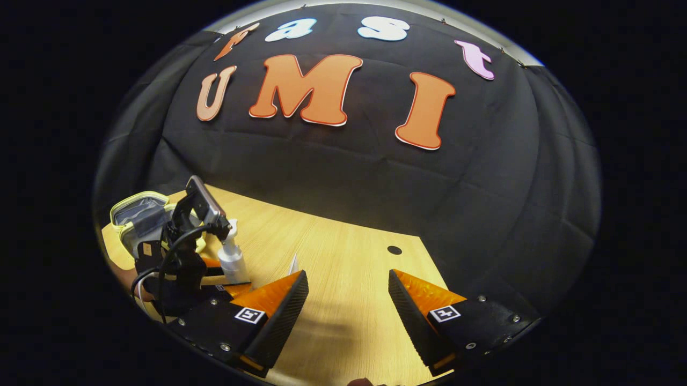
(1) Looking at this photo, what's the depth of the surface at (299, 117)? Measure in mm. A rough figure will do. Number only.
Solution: 458
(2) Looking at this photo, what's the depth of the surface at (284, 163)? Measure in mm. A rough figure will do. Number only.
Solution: 540
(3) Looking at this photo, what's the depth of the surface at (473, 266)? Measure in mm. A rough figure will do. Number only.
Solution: 568
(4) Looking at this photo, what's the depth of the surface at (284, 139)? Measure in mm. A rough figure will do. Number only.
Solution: 496
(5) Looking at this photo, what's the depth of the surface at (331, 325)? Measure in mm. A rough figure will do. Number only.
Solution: 231
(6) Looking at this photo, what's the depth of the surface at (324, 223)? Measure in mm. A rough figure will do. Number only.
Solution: 604
